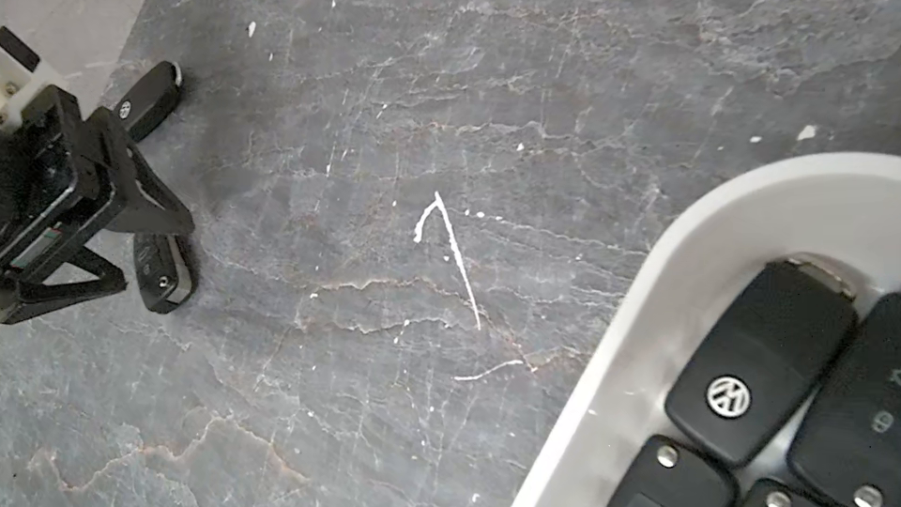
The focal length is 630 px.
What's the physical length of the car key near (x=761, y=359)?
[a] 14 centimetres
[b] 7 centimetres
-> b
